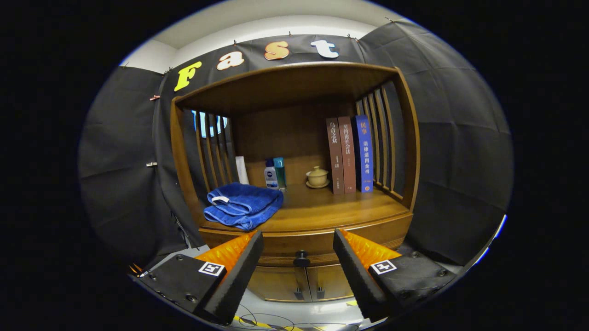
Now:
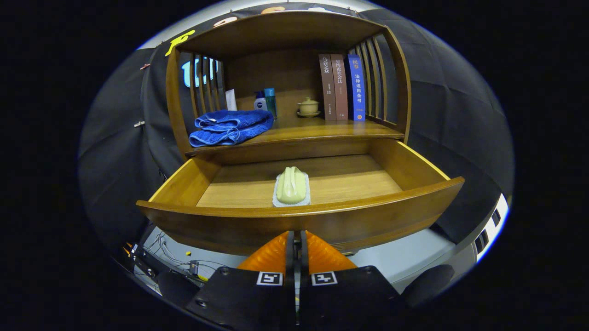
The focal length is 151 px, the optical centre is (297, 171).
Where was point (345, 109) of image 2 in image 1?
[353, 181]
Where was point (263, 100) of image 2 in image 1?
[273, 169]
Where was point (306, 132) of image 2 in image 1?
[314, 219]
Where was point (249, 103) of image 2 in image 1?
[259, 171]
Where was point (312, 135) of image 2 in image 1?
[319, 227]
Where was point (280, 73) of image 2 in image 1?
[288, 138]
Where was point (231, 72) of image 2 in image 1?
[240, 131]
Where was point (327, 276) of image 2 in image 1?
on the gripper
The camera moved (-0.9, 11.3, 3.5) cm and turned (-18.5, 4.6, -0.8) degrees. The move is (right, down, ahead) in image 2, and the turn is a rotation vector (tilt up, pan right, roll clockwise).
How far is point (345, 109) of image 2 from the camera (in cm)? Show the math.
Match in image 1: (353, 181)
Lens distortion: too large to triangulate
Estimated depth ≈ 41.9 cm
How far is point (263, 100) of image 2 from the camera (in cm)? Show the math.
Match in image 1: (273, 169)
Lens distortion: too large to triangulate
Estimated depth ≈ 48.9 cm
